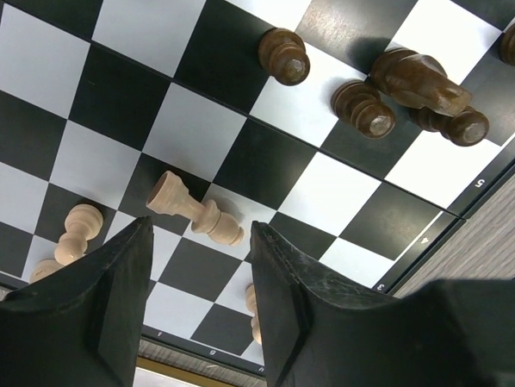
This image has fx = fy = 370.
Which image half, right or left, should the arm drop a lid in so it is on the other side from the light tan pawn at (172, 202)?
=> Right
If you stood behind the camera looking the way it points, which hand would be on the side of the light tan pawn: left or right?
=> Left
